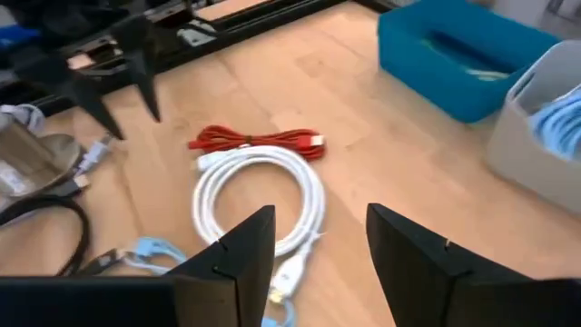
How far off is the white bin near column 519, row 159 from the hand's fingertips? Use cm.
Roughly 26.2 centimetres
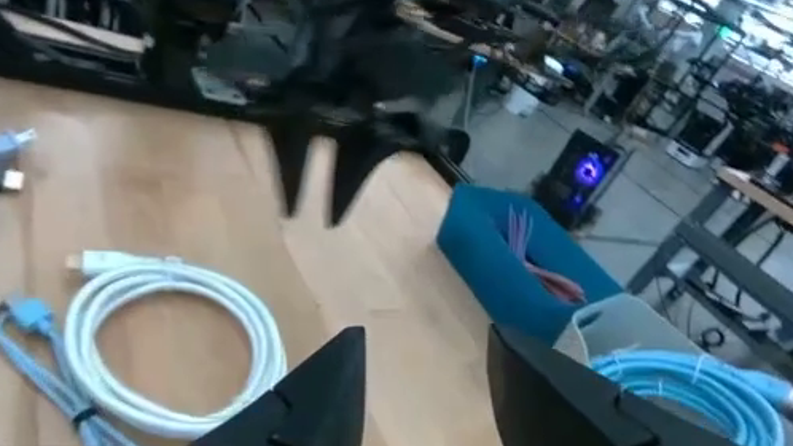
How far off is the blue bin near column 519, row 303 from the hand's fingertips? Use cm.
Roughly 38.4 centimetres
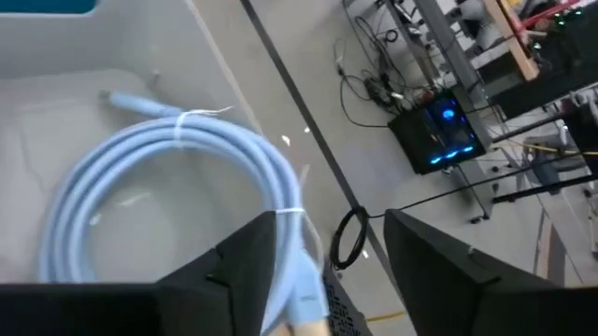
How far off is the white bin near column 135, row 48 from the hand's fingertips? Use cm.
Roughly 17.4 centimetres
